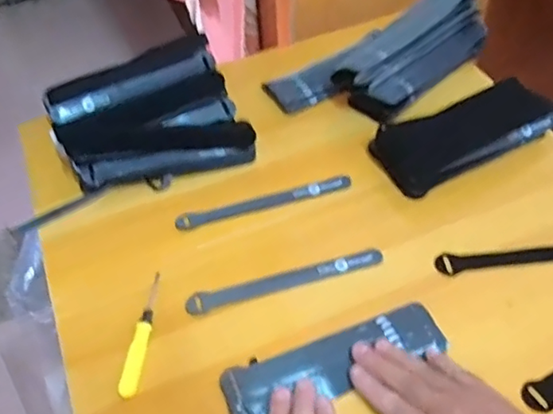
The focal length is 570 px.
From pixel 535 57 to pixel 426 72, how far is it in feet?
1.181

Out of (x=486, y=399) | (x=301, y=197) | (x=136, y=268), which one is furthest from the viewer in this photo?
(x=301, y=197)

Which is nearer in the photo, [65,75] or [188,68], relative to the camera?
[188,68]

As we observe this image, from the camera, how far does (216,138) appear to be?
2.174 feet

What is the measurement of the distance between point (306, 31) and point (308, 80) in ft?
0.579

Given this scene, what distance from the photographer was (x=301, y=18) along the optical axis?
34.66 inches

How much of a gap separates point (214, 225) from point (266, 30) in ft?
1.637

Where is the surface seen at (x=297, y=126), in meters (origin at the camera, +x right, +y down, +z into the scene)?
(0.026, -0.101, 0.716)

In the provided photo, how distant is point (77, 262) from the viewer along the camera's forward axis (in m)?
0.582

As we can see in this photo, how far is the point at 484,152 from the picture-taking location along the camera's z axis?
655 mm

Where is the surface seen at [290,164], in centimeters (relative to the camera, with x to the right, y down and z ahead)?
(1.7, -5.1, 68.4)

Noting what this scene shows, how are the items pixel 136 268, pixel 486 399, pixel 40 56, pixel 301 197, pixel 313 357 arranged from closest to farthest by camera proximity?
1. pixel 486 399
2. pixel 313 357
3. pixel 136 268
4. pixel 301 197
5. pixel 40 56

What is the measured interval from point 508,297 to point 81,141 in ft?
1.547

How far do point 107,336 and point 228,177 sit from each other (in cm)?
23.4

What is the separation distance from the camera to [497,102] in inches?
27.09

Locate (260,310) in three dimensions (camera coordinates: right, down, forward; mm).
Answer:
(-15, 100, 551)

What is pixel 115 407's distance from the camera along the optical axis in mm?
484

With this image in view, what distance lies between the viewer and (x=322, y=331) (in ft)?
1.757

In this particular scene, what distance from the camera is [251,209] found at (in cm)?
63.5

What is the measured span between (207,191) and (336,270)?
0.180m

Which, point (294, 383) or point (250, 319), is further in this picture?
point (250, 319)

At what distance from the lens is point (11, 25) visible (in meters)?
1.864
